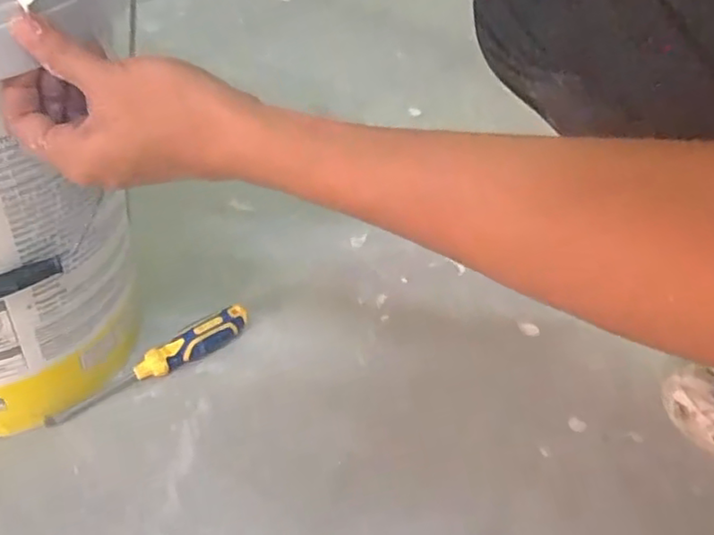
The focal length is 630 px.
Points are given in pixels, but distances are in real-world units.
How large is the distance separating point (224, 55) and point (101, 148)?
860mm

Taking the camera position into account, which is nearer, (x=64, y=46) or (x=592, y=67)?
(x=64, y=46)

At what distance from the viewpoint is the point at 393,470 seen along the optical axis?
55.4 cm

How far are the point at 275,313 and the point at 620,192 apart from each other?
44.8cm

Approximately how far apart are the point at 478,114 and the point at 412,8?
1.076 ft

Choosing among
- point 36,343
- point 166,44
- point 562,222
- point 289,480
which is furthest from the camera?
point 166,44

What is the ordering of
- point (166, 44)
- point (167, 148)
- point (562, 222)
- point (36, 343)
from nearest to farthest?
point (562, 222) → point (167, 148) → point (36, 343) → point (166, 44)

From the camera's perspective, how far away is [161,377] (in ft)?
1.883

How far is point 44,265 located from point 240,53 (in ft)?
2.622

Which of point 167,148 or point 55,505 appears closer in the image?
point 167,148

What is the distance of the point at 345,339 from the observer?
0.634 meters

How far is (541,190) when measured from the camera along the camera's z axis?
0.883 feet

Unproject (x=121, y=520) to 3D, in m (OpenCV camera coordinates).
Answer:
(-0.182, 0.196, 0.478)

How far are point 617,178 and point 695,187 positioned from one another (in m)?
0.028

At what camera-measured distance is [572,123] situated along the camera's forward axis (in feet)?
1.707

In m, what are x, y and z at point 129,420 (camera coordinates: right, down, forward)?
(-0.199, 0.134, 0.540)

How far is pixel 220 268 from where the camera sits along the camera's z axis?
26.87 inches

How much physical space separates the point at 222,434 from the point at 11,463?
0.172 m

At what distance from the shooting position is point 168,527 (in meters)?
0.481

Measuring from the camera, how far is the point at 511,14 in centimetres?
51.4

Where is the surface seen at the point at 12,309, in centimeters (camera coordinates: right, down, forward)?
(-24.3, 2.9, 43.1)

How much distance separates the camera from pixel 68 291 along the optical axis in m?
0.459

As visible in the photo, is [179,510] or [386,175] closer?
[386,175]
